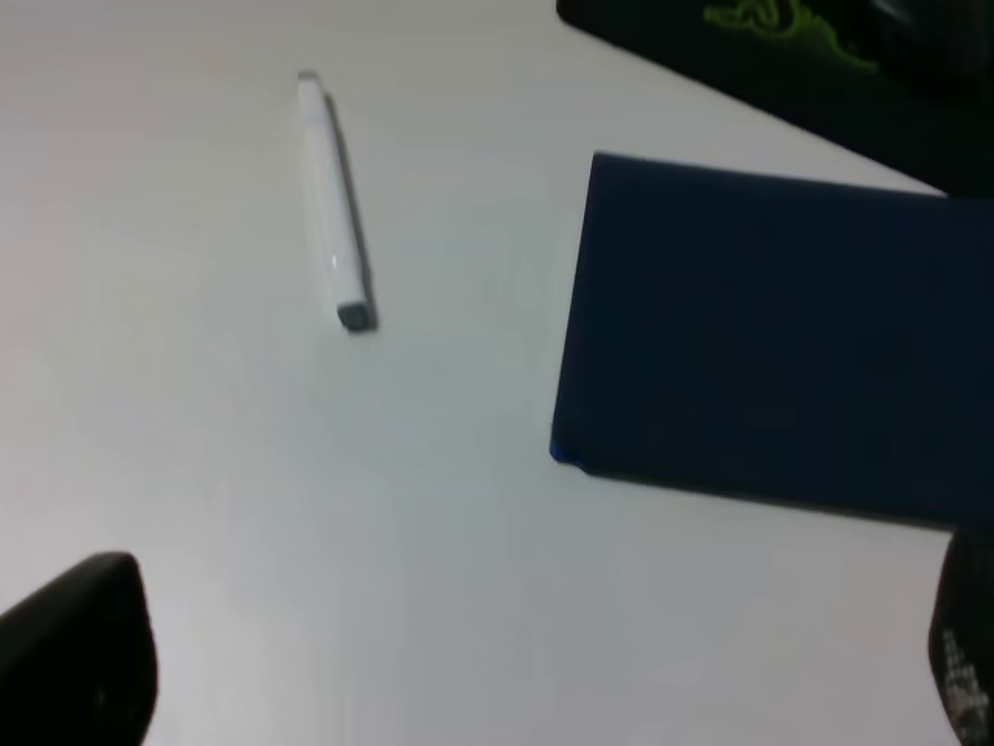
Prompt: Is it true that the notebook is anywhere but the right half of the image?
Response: No.

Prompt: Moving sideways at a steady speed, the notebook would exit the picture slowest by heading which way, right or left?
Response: Left.

